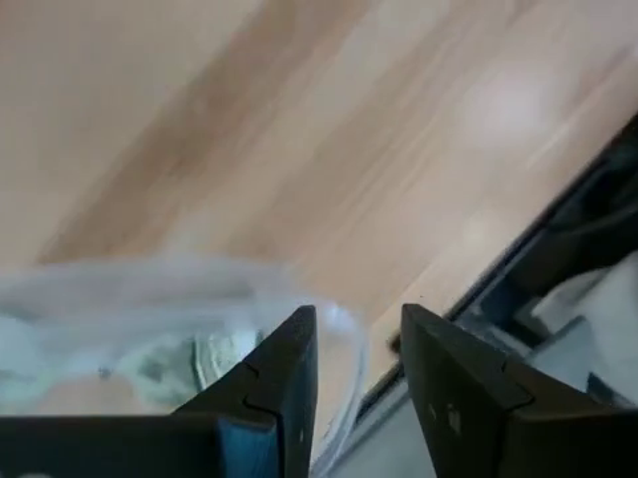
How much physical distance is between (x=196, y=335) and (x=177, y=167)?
65mm

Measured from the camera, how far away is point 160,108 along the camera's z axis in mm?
117

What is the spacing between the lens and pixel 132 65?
0.109 m

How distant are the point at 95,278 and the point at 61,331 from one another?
0.83 inches

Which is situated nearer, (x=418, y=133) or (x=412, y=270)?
(x=418, y=133)

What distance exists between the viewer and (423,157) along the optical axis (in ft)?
0.563

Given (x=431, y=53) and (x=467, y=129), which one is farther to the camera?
(x=467, y=129)

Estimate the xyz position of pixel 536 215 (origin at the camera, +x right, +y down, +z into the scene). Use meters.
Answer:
(0.117, -0.012, 0.231)

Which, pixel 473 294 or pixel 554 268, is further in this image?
pixel 554 268

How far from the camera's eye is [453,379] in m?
0.075

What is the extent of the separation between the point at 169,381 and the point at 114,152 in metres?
0.090

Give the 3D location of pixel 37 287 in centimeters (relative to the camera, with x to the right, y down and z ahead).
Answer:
(-8.2, 1.4, 12.4)

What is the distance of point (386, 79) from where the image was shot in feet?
0.480

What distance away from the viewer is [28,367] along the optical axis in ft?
0.435

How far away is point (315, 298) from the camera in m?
0.180

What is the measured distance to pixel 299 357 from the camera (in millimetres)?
76

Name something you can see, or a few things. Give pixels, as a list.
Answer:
- clear tub [88, 287]

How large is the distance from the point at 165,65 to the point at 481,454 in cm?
11.3
